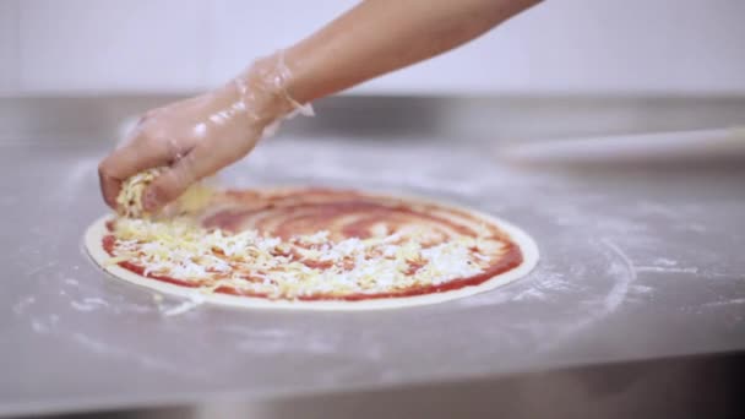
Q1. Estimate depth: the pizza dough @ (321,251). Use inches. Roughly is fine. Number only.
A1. 36

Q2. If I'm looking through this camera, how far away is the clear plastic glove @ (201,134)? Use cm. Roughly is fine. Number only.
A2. 92

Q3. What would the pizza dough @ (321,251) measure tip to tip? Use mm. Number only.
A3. 340

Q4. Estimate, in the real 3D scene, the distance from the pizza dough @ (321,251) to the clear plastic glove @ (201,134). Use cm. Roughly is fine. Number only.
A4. 13

